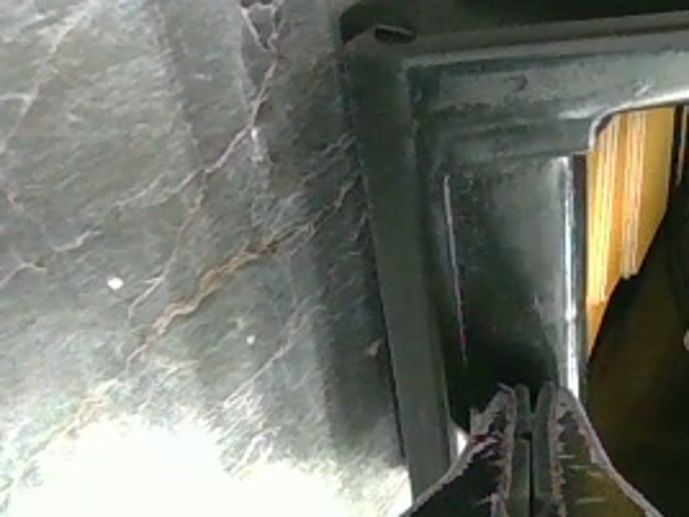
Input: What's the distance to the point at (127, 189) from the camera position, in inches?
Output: 5.1 inches
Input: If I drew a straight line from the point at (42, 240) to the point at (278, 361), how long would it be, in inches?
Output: 2.0 inches
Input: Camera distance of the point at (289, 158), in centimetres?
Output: 15.2 centimetres
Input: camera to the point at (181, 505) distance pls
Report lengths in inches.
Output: 6.1 inches
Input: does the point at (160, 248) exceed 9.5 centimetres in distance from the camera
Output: yes
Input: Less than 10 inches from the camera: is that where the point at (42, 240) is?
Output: yes
